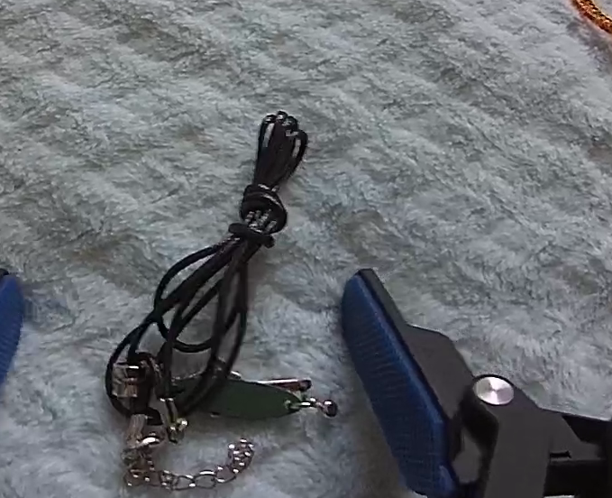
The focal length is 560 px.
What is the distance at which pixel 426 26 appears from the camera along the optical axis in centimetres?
15.6

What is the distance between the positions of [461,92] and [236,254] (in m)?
0.08

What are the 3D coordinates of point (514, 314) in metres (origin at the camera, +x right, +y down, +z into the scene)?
(0.049, 0.017, 0.124)

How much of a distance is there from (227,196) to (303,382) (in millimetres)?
45

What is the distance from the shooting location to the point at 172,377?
10.5 centimetres

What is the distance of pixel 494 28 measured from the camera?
0.16 meters

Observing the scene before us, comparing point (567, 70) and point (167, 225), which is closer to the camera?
point (167, 225)

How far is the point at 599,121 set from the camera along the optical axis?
152 mm

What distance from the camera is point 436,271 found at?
4.94 inches

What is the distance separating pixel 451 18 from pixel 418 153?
54mm

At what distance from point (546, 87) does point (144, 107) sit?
119 millimetres

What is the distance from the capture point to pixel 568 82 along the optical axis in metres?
0.16

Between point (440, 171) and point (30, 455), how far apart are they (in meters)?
0.11

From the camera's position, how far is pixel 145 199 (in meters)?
0.12

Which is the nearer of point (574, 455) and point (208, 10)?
point (574, 455)

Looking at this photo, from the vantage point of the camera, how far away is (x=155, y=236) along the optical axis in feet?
0.38

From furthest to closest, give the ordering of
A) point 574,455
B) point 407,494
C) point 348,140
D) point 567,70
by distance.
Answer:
1. point 567,70
2. point 348,140
3. point 407,494
4. point 574,455

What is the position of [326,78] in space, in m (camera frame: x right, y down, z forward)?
(0.006, -0.045, 0.142)

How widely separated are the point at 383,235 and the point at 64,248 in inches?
2.80

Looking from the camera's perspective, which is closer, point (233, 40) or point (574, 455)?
point (574, 455)

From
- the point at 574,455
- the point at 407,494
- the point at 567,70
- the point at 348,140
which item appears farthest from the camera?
the point at 567,70

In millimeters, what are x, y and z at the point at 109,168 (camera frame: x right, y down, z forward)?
(-45, -18, 121)

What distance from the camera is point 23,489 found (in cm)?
9.1
